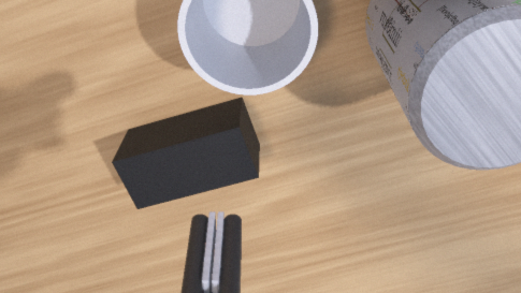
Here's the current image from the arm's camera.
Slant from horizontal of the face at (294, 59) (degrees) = 89°
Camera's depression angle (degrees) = 58°
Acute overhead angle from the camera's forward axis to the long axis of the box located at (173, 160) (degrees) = 71°
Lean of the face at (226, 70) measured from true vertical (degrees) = 1°
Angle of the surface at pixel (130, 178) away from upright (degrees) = 90°
